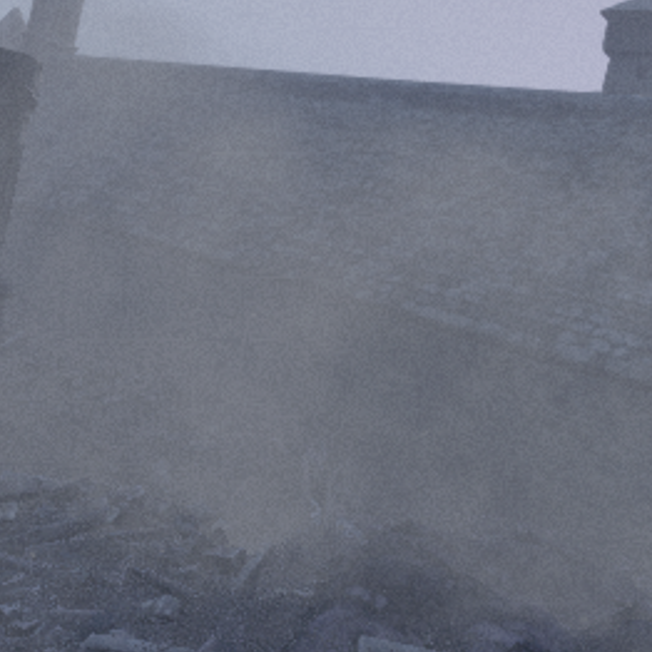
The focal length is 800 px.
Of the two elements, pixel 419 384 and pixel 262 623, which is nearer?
pixel 262 623

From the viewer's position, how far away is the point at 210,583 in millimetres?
8459

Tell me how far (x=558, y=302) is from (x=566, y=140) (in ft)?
20.8

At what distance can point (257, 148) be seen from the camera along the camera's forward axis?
23436 millimetres

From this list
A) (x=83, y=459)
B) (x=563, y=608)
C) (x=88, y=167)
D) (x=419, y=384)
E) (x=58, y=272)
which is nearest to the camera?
(x=563, y=608)

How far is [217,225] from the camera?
20.2 meters

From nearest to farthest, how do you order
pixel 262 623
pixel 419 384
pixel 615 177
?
pixel 262 623 → pixel 419 384 → pixel 615 177

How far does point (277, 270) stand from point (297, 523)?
25.1 ft

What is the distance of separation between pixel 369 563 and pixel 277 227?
455 inches

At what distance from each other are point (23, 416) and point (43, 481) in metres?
4.35

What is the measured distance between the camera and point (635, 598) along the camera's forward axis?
32.0 ft

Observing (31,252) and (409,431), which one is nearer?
(409,431)

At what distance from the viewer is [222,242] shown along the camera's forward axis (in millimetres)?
19411

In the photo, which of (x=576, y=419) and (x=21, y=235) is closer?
(x=576, y=419)

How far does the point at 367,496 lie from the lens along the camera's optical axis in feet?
41.7

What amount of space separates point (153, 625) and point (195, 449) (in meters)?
4.97

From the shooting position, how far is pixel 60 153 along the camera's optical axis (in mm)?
27302

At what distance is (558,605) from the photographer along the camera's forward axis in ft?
30.7

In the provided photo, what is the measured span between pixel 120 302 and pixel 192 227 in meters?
2.85

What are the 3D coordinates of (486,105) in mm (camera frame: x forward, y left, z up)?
(21405, -4527, 6184)

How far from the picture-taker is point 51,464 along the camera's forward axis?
1084 cm

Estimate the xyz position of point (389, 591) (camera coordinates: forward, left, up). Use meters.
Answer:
(8.47, -0.72, -2.71)

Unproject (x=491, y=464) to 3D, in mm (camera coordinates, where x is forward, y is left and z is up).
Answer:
(13884, -2962, -2386)
